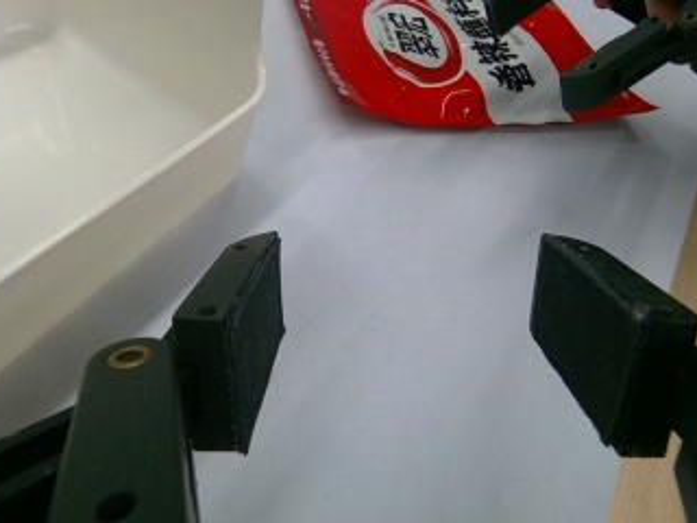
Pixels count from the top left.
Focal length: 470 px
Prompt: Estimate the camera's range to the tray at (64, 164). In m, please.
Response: 0.195 m.

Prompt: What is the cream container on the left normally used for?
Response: It is normally used for holding or carrying small items.

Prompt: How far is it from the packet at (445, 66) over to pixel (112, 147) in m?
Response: 0.195 m.

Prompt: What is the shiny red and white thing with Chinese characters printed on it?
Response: A packet, probably of food

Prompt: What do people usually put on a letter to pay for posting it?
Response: A postage stamp

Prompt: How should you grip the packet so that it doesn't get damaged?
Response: Gently, without crushing or tearing it

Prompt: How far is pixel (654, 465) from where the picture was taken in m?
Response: 0.189 m.

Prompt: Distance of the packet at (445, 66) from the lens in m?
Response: 0.288 m.

